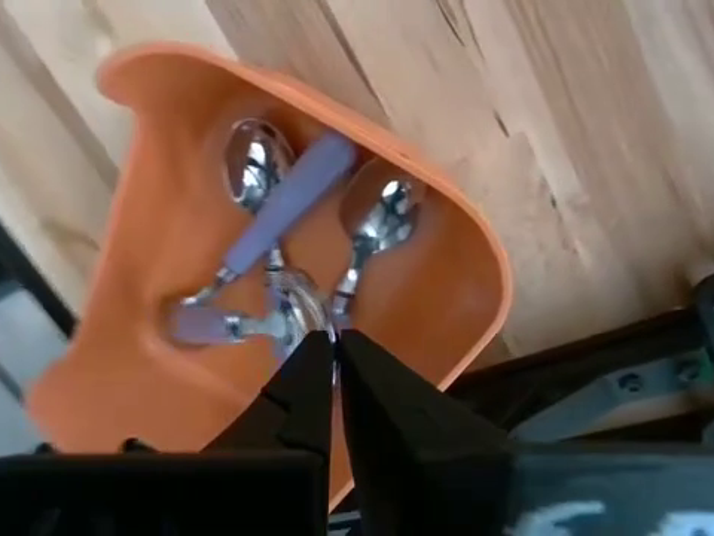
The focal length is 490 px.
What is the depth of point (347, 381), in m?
0.09
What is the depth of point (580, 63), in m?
0.18
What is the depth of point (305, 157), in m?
0.21
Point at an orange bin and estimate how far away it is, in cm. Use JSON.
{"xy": [134, 386], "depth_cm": 26.2}
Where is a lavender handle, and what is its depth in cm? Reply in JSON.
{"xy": [322, 166], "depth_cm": 20.6}
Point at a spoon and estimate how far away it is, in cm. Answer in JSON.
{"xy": [386, 230], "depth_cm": 21.1}
